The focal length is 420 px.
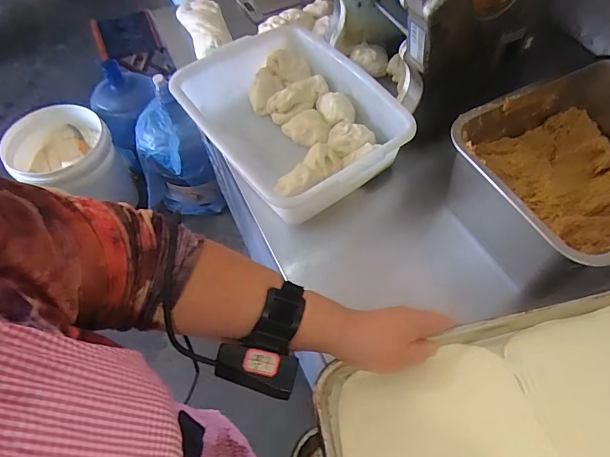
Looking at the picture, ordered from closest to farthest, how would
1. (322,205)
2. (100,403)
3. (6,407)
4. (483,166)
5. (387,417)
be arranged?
(6,407), (100,403), (387,417), (483,166), (322,205)

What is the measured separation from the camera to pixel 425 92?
647 mm

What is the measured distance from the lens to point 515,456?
1.242ft

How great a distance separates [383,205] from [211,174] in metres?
0.820

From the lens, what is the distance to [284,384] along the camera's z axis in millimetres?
362

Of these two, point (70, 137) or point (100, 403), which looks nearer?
point (100, 403)

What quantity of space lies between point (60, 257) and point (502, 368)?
1.307 ft

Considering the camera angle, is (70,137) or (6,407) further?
(70,137)

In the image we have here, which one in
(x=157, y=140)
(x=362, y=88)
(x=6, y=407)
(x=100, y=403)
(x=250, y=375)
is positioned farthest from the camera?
(x=157, y=140)

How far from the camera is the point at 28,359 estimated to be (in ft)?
0.725

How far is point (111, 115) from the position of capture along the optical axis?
1.448 m

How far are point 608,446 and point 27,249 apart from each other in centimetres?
50.1

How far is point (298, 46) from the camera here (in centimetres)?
75.2

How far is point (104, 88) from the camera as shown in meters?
1.428

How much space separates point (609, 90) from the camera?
639mm

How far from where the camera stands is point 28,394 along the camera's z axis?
0.701 feet

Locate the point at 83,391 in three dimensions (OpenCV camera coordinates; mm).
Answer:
(-119, 89, 241)

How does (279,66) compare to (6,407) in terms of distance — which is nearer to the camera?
(6,407)

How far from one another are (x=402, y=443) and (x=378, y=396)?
0.154 ft

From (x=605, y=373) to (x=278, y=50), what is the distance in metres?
0.685

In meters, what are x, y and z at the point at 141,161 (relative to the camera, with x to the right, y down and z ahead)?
(-0.511, -0.213, 1.385)

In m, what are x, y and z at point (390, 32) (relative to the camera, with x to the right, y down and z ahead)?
(0.167, -0.384, 0.814)

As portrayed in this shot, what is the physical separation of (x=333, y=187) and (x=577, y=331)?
34.2 cm
